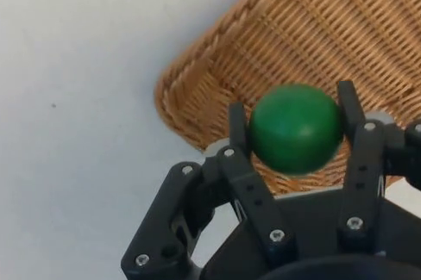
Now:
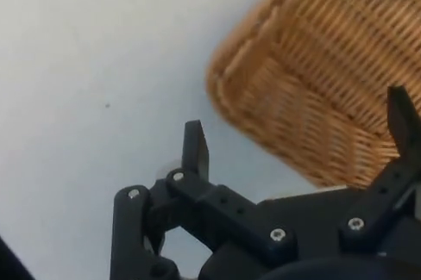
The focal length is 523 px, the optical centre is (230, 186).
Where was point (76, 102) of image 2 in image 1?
[22, 100]
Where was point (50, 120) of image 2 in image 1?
out of view
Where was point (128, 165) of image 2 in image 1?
[69, 160]
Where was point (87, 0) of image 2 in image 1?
[41, 9]
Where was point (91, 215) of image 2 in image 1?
[28, 206]
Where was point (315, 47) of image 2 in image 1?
[246, 66]
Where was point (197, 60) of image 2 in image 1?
[141, 69]
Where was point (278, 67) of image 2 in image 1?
[214, 81]
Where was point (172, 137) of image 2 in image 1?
[114, 136]
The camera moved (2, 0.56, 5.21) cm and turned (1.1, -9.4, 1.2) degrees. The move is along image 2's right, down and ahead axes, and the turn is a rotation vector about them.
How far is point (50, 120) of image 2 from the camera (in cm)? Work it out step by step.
Same point in image 1: out of view, so can't triangulate
Depth ≈ 42.7 cm
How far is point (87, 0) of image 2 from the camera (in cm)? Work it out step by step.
Same point in image 1: (41, 9)
Lens distortion: small
Without the rotation = (41, 9) rotated by (-1.1, 9.4, -1.2) degrees = (131, 31)
Shift in x = 131 - 87 = 44 px
Pixels from centre = 131 - 230 = -99 px
Depth = (focal length × move right - pixels from centre × move ahead) / shift = (523 × 2 - (-99) × 5.21) / 44 = (1046 - (-515.79)) / 44 = 1561.79 / 44 = 35.5 cm
